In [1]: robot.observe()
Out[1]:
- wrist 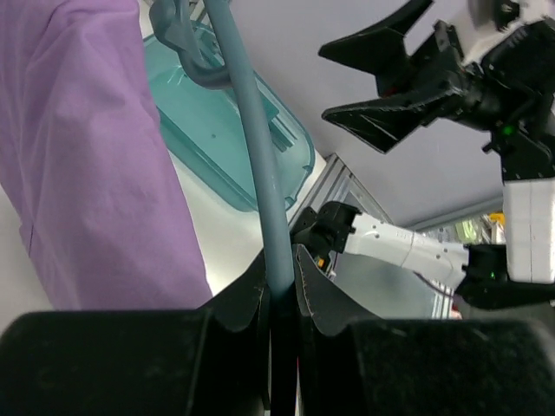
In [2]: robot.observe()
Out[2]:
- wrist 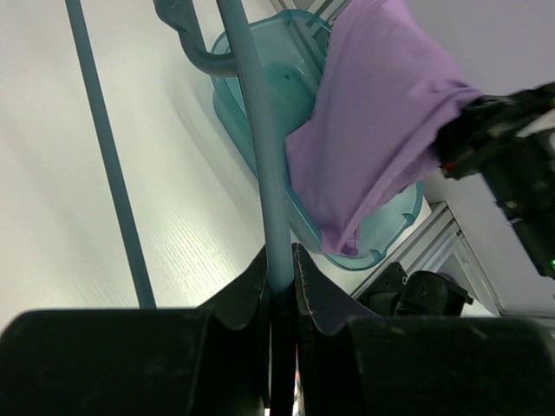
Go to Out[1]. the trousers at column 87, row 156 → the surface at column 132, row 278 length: 2.7 in.
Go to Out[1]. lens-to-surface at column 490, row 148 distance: 15.1 in.
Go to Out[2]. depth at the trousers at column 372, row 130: 14.2 in.
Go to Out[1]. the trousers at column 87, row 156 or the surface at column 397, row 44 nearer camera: The trousers at column 87, row 156.
